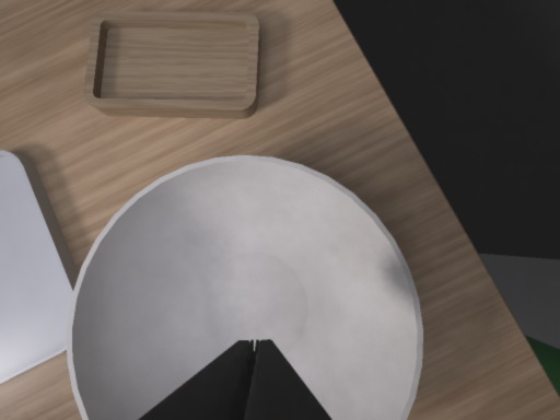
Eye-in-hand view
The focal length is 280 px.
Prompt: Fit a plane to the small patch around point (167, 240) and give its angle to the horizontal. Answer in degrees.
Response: 40

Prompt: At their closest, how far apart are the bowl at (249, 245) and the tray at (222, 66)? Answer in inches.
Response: 2

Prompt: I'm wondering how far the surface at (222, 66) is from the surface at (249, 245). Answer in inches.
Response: 5

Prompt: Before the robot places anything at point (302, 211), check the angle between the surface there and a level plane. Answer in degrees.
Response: 43

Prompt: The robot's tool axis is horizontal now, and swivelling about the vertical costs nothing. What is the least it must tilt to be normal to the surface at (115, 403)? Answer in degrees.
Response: 30

